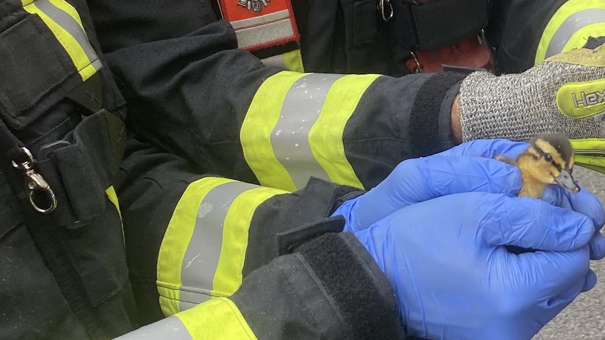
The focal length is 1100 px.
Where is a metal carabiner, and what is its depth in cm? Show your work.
Location: (35, 183)
Opposite edges: (21, 147), (49, 211)
Apparent span = √((49 - 21)² + (211 - 147)²) = 70 px
True span ≈ 4.8 cm
Distance = focal length × true span / apparent span = 1100 × 4.8 / 70 = 75.4 cm
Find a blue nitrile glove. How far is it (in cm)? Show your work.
Location: (482, 267)
Opposite edges: (380, 267), (587, 267)
Apparent span = 587 - 380 = 207 px
True span ≈ 13.5 cm
Distance = focal length × true span / apparent span = 1100 × 13.5 / 207 = 71.7 cm
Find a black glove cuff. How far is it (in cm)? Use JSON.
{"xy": [359, 302], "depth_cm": 69.7}
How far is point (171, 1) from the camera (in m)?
0.896
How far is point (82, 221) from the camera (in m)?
0.780
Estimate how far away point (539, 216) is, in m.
0.723
